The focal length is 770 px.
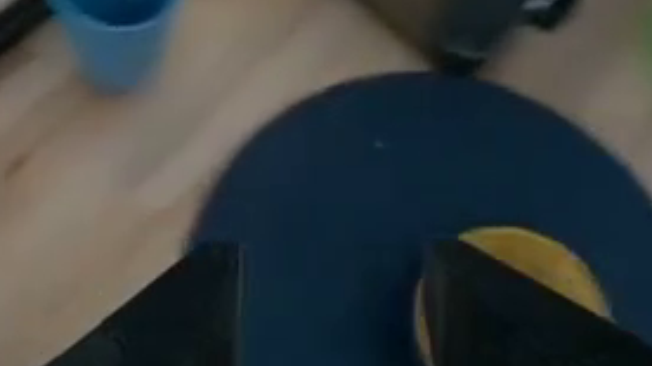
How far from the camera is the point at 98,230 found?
48.7cm

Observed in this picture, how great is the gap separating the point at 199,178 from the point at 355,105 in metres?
0.129

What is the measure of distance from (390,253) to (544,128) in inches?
6.57

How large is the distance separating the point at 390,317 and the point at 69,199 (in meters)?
0.225

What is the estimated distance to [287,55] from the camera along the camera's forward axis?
22.41 inches

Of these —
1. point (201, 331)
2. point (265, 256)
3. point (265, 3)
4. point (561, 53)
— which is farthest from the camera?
point (561, 53)

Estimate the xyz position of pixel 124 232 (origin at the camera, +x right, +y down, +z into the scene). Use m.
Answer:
(-0.132, 0.032, 0.491)

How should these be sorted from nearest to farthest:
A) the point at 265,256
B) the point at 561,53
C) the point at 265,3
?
the point at 265,256, the point at 265,3, the point at 561,53

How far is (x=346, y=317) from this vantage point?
1.665ft

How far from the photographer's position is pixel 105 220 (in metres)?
0.491

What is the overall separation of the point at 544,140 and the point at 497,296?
532mm

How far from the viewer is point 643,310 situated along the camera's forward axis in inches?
22.28

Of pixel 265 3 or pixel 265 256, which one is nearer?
pixel 265 256

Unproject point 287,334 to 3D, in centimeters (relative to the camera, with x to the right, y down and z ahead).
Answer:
(-2.6, 9.6, 49.4)

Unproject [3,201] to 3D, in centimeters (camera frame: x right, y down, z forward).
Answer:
(-20.7, 1.2, 47.7)

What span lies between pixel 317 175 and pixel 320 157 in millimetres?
15

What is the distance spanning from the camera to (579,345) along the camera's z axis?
75mm

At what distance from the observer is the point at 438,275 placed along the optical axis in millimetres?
102

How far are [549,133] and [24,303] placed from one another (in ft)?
1.303

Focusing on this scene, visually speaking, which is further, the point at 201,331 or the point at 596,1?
the point at 596,1

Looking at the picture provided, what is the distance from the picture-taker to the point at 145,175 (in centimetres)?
50.8

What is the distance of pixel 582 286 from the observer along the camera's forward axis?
49.9 cm

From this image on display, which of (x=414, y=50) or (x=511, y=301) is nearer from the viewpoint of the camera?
(x=511, y=301)
